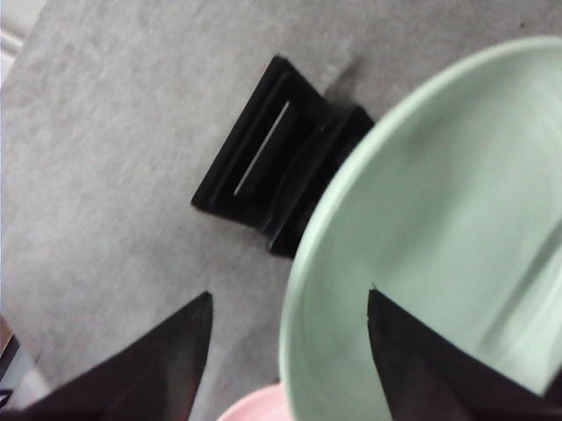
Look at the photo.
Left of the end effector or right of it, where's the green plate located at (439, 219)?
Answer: Right
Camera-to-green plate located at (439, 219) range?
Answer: 18.0cm
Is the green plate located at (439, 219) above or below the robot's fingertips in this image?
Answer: Above
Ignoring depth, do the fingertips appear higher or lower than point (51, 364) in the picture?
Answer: Higher
